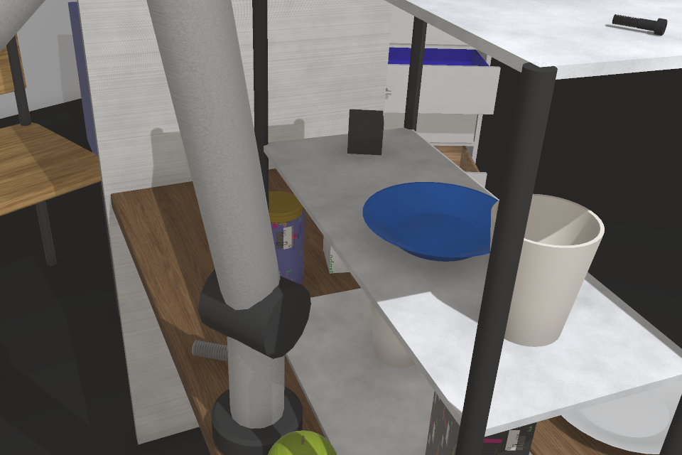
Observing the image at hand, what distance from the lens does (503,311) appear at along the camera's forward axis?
411 mm

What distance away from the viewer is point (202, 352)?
2.911ft

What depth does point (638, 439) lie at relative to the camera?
31.78 inches

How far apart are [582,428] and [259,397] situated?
0.36 m

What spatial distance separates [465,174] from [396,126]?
148.0 centimetres

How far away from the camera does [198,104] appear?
1.751 feet

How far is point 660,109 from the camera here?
3712 millimetres

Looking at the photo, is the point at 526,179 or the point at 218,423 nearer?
the point at 526,179

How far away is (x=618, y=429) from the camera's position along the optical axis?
82.3 centimetres

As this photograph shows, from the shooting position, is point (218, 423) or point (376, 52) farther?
point (376, 52)

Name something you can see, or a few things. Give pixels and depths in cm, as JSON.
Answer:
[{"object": "block", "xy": [365, 131], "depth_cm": 84.2}, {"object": "cup", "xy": [550, 267], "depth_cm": 50.3}]

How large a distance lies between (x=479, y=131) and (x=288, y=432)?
5.657 feet

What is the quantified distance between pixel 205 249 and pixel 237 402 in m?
0.43

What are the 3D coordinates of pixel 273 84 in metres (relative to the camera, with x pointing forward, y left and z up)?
(1.320, 0.125, 0.265)

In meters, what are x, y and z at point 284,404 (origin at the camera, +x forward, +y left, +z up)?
(0.790, 0.063, -0.197)

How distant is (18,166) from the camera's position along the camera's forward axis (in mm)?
1739

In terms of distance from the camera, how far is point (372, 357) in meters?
0.91

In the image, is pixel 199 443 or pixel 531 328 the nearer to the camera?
pixel 531 328
